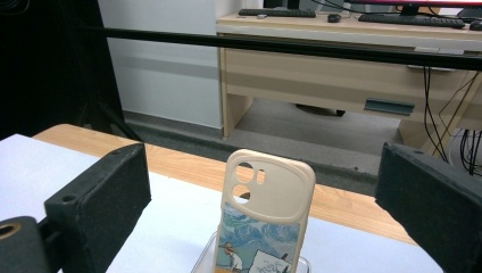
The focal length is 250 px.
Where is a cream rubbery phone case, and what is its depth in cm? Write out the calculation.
Location: (262, 229)
Endpoints: (222, 209), (306, 222)
Apparent size = √((306 - 222)² + (222 - 209)²) = 85 px
Real size ≈ 7.8 cm
Distance = focal length · real size / apparent size = 250 · 7.8 / 85 = 22.9 cm
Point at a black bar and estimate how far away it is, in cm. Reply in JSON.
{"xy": [402, 57], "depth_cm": 81.6}
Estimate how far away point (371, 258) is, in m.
0.303
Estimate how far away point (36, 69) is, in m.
1.249
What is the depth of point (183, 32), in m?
1.365
